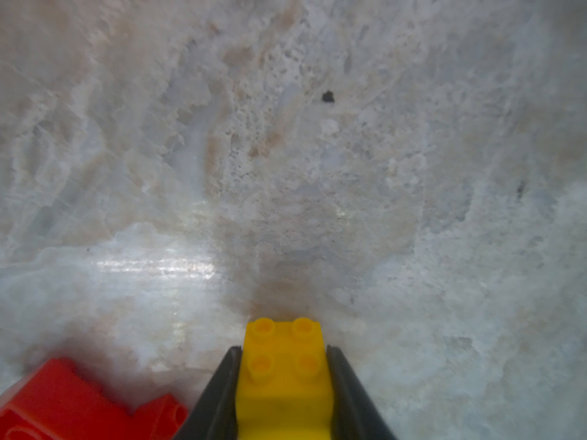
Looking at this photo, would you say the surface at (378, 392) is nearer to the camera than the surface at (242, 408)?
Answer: Nope
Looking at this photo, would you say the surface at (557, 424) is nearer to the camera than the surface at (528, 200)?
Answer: Nope
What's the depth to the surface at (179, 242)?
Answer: About 9.3 centimeters
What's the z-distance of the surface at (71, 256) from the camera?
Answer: About 9.2 centimeters
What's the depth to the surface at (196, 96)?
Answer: About 7.7 centimeters
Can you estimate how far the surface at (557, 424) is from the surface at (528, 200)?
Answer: About 13.2 centimeters
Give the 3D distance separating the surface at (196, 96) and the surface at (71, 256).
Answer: About 7.5 centimeters
